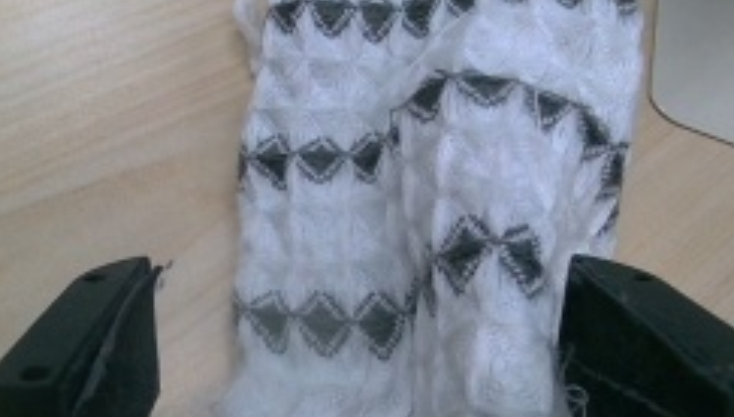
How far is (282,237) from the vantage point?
5.22 inches

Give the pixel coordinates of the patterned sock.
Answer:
[439,273]

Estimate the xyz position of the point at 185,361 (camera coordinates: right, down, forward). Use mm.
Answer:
(-36, 31, 127)

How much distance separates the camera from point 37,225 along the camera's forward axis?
0.451 feet

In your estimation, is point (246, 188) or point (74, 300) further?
point (246, 188)

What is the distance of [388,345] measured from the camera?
117 mm

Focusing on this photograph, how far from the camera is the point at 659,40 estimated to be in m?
0.227

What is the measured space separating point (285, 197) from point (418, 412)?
5.5 centimetres

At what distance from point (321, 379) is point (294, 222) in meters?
0.035

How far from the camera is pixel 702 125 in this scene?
0.206 m

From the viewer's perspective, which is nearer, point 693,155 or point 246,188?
point 246,188

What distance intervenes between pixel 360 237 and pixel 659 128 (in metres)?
0.114

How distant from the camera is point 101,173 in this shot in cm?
14.9

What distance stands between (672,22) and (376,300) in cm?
16.8

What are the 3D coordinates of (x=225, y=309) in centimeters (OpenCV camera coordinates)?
(-2.9, 2.1, 13.2)

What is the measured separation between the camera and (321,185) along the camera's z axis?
138 mm

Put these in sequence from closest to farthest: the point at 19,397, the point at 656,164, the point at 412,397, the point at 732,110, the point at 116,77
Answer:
the point at 19,397 < the point at 412,397 < the point at 116,77 < the point at 656,164 < the point at 732,110

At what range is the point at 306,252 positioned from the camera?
0.130 m
